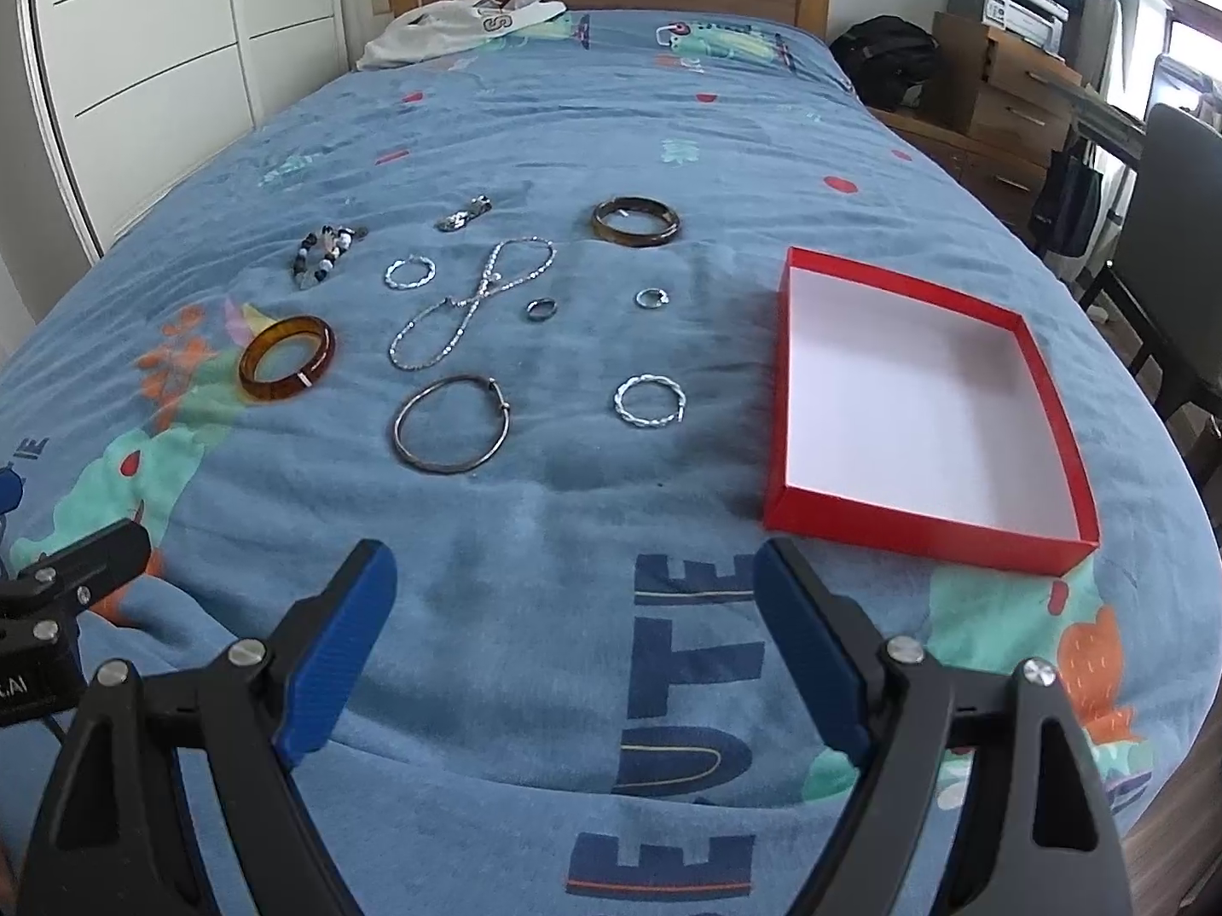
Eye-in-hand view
> Turning the camera which way, left or right, would succeed in moving the red box at (x=920, y=431) toward the centre of the frame?
Right.
> If an object sitting exactly at the photo's centre swapped places with the red box at (x=920, y=431), which way would that object move, left or right?
Right.
